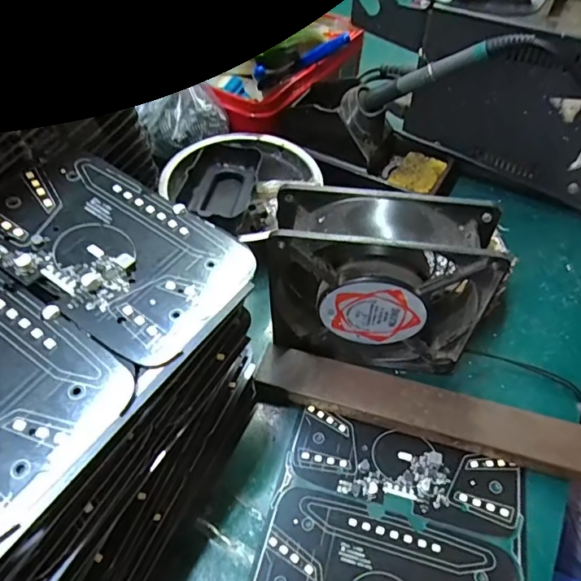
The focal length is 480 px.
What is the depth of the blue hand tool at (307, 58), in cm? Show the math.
Edges: (256, 83), (348, 33)
True size across the view ≈ 10.2 cm
Size in pixels = sqrt((348 - 256)^2 + (83 - 33)^2) = 105 px
Distance from the camera = focal length * true size / size in pixels = 480 * 10.2 / 105 = 46.6 cm
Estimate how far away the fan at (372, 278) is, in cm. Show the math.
Edges: (266, 268), (511, 268)
True size across the view ≈ 14.6 cm
Size in pixels = 511 - 266 = 245 px
Distance from the camera = focal length * true size / size in pixels = 480 * 14.6 / 245 = 28.6 cm
